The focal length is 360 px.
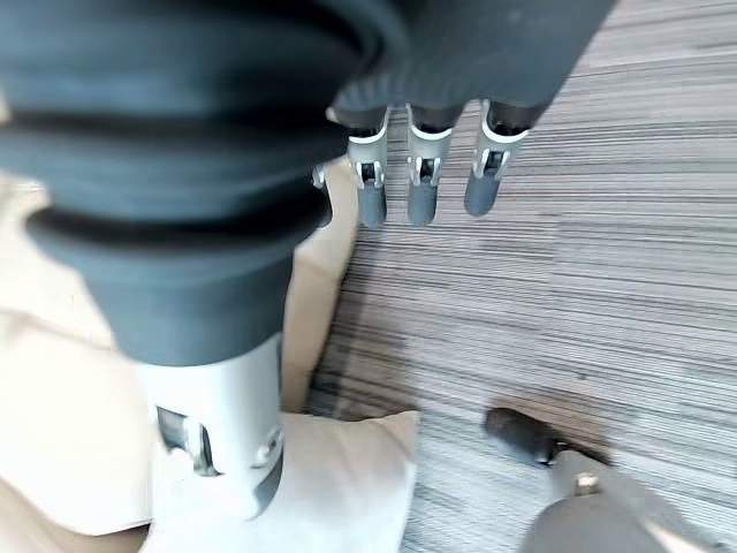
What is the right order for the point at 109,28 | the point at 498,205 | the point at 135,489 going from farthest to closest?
1. the point at 498,205
2. the point at 135,489
3. the point at 109,28

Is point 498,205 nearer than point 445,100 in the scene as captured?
No

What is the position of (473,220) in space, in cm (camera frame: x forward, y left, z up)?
(70.0, -23.7, 14.1)

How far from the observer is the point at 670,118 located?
596 mm

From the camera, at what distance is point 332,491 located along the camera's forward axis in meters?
0.425

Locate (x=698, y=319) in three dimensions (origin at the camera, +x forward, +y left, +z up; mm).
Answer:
(518, -501, -39)

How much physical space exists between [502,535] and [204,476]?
607 mm

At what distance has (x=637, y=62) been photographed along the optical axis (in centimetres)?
64.0

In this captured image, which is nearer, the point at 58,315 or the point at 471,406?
the point at 58,315

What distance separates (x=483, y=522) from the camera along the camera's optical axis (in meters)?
0.560

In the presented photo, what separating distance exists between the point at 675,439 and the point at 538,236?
1.169 ft

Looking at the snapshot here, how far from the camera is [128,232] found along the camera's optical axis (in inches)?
2.11

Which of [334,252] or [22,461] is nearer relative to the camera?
[22,461]

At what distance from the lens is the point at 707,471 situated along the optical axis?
47.0 centimetres

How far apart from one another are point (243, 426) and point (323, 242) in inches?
21.50

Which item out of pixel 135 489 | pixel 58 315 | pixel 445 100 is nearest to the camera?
pixel 445 100

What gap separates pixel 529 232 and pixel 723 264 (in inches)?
10.57

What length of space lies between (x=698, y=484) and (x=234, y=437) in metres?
0.656

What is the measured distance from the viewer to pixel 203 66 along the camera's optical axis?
0.140ft

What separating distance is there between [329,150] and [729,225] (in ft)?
2.410

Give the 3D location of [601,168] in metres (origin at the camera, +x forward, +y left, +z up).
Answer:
(0.624, -0.431, 0.215)

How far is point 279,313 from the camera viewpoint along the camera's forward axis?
8.8 centimetres

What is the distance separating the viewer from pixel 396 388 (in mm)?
672
